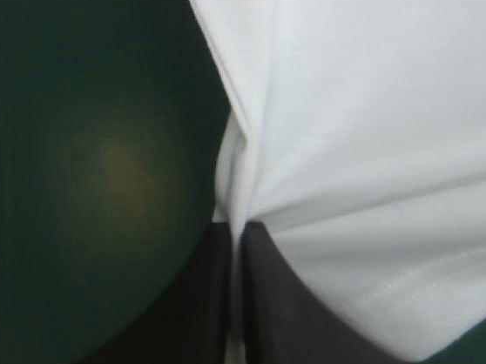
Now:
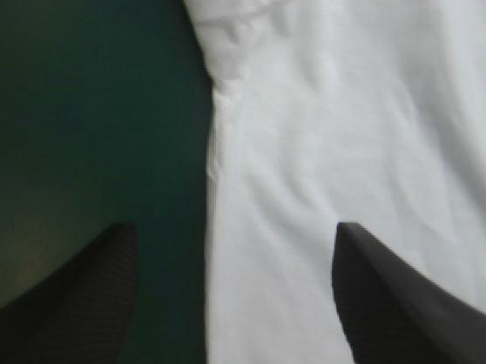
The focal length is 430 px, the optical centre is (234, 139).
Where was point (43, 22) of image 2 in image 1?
out of view
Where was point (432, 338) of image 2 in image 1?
on the gripper
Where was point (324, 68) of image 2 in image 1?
out of view
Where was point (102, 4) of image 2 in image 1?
out of view
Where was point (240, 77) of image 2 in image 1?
out of view
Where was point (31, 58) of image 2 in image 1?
out of view
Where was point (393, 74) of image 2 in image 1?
out of view
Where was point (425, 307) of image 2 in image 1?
on the gripper
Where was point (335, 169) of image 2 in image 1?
out of view
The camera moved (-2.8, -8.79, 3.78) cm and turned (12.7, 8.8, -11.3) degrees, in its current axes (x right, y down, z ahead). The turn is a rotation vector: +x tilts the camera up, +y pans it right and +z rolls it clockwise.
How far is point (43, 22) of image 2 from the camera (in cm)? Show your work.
In image 1: out of view, so can't triangulate
Depth by eye ≈ 22.9 cm
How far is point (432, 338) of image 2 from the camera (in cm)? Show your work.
In image 1: it moves with the camera, so can't triangulate
Depth by eye ≈ 6.7 cm
